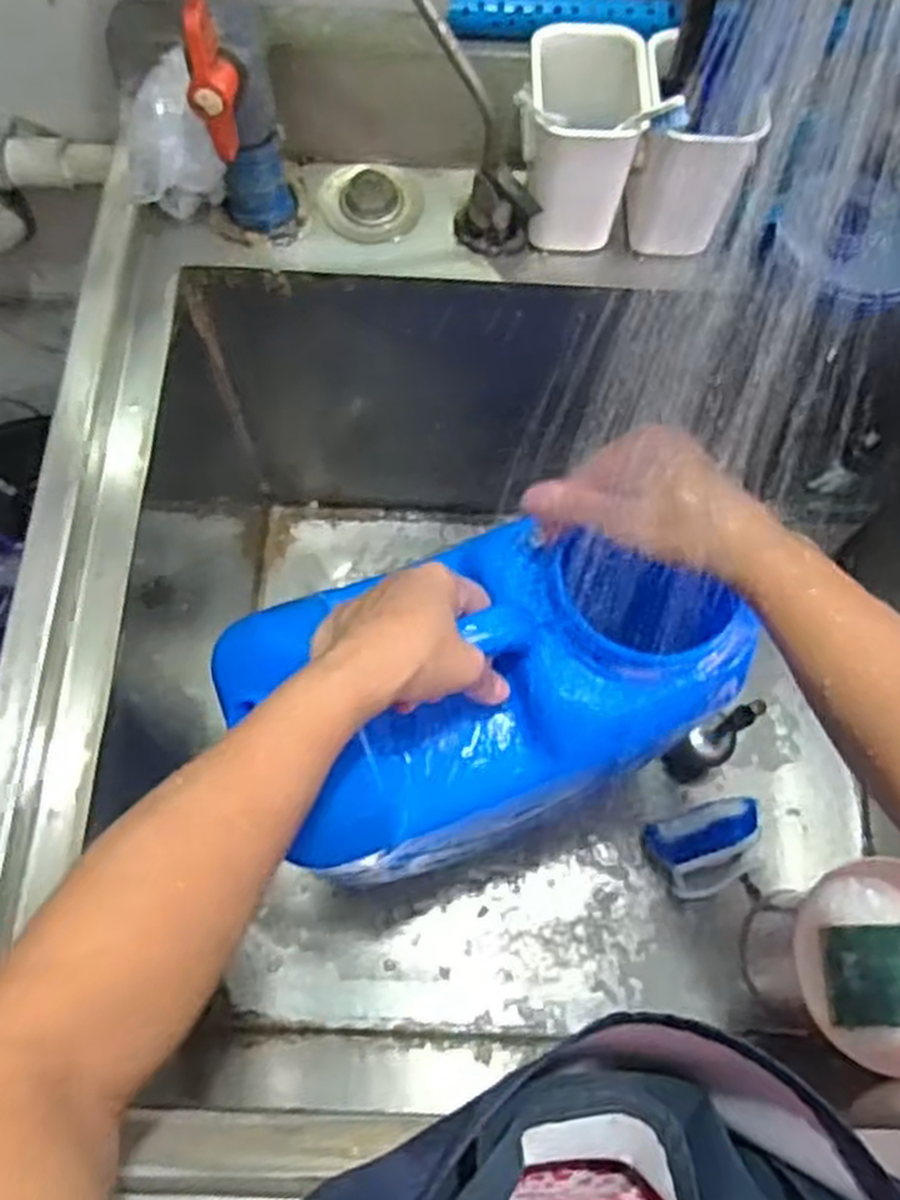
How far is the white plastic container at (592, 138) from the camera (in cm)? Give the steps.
Opposite edges: (584, 23), (584, 254)
Physical size across the line of sight ~ 15.0 cm
Size in the image = 254 - 23 = 231 px
Focal length ~ 910 px
Depth = focal length * physical size / size in the image = 910 * 15.0 / 231 = 59.1 cm
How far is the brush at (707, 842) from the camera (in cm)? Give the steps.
Opposite edges: (643, 854), (758, 811)
Physical size across the line of sight ~ 11.3 cm
Size in the image = sqrt((758 - 643)**2 + (854 - 811)**2) = 123 px
Depth = focal length * physical size / size in the image = 910 * 11.3 / 123 = 83.6 cm
